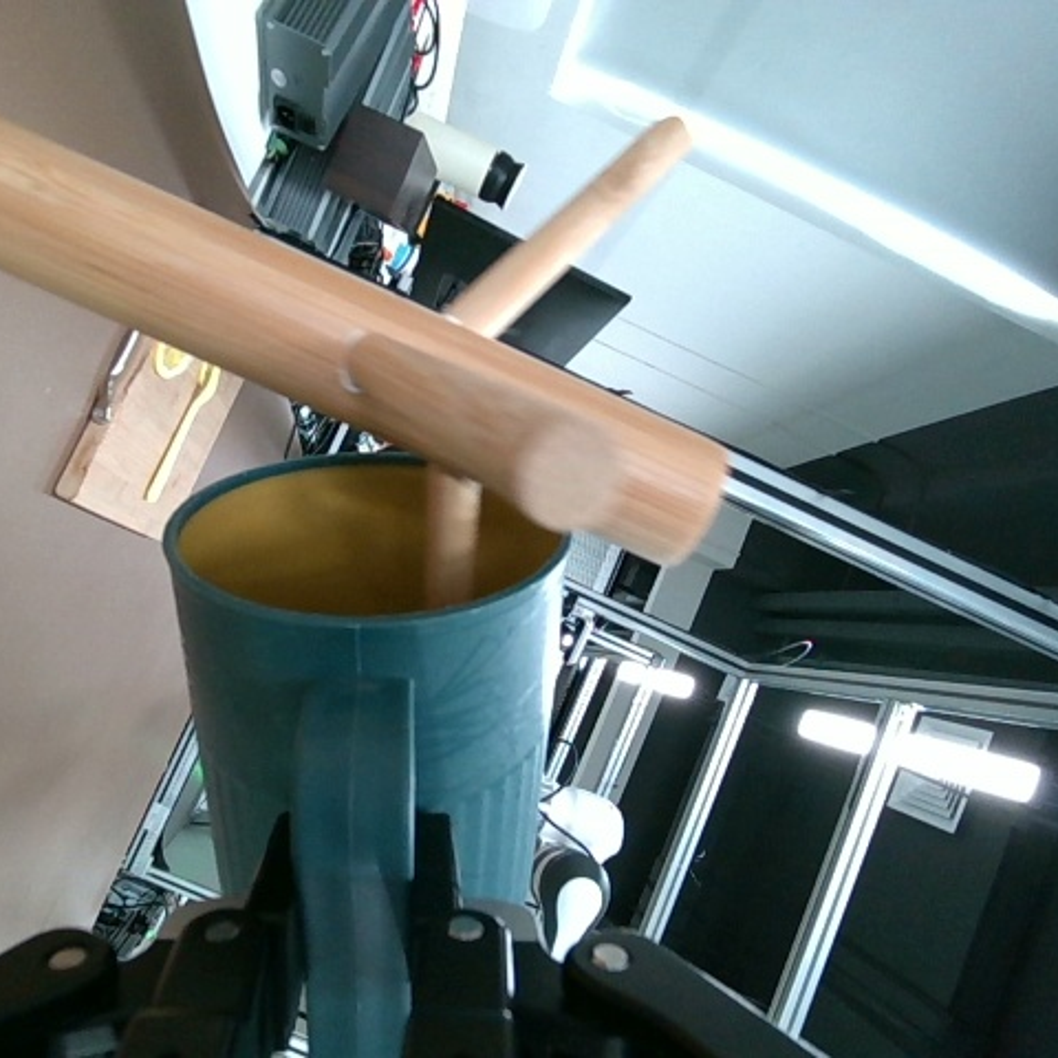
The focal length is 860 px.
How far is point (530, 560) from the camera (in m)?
0.180
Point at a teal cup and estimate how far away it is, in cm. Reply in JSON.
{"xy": [353, 706], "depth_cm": 12.5}
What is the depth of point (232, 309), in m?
0.140
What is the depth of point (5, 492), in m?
0.556
